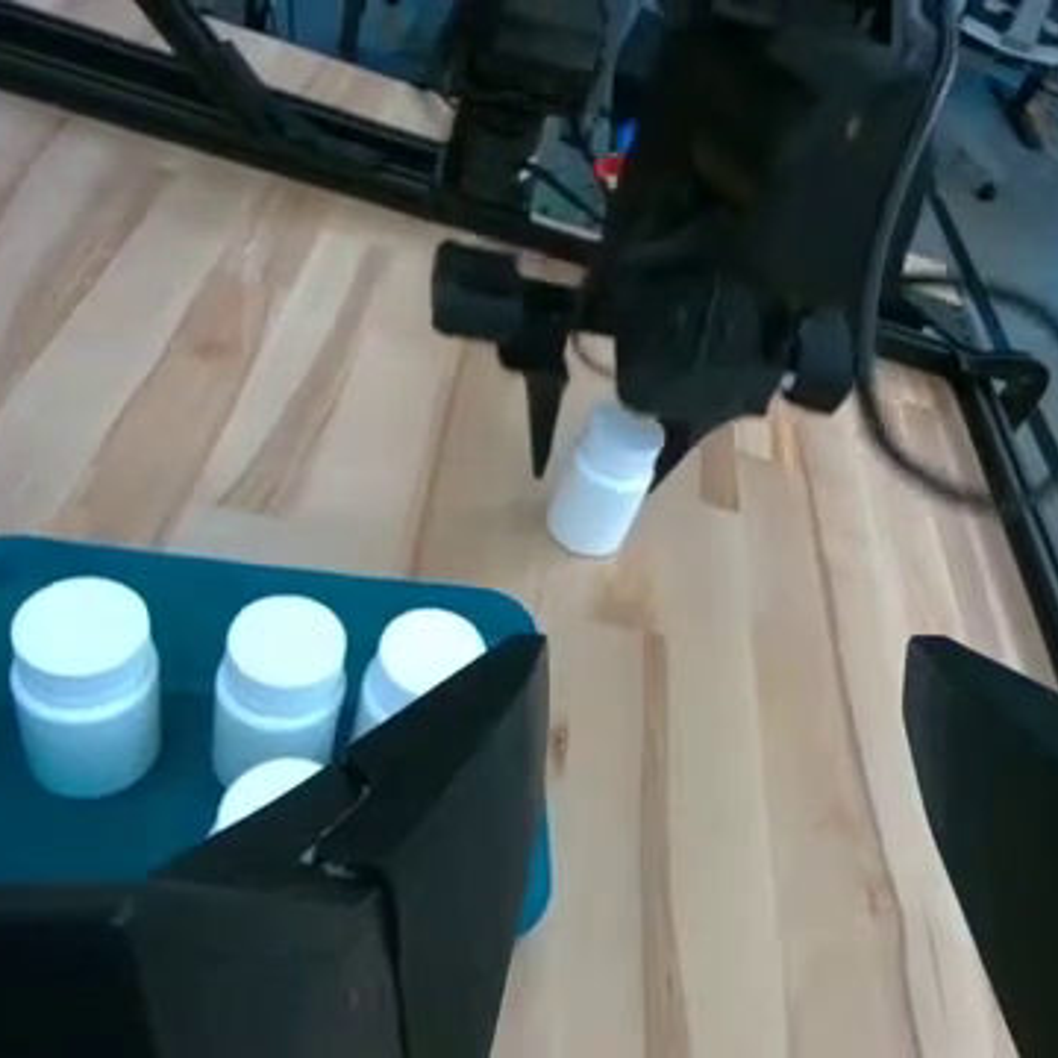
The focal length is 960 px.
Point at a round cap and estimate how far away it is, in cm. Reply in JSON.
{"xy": [80, 621], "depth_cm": 28.2}
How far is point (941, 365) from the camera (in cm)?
70.8
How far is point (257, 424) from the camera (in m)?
0.46
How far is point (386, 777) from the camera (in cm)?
7.0
